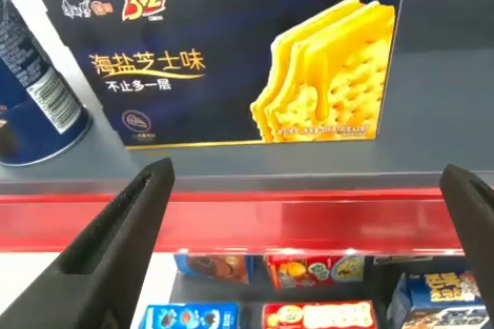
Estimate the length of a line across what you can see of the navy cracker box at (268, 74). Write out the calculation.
True size ≈ 16.7 cm
Edge pixels: (83, 74), (388, 74)
Size in pixels = 388 − 83 = 305 px
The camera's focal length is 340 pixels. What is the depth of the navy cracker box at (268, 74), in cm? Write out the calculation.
Distance = focal length × true size ÷ size in pixels = 340 × 16.7 ÷ 305 = 18.6 cm
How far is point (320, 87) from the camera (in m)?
0.180
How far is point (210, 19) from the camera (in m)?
0.157
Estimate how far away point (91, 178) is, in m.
0.212
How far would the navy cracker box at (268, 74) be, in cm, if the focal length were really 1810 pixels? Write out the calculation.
Distance = focal length × true size ÷ size in pixels = 1810 × 16.7 ÷ 305 = 99.1 cm
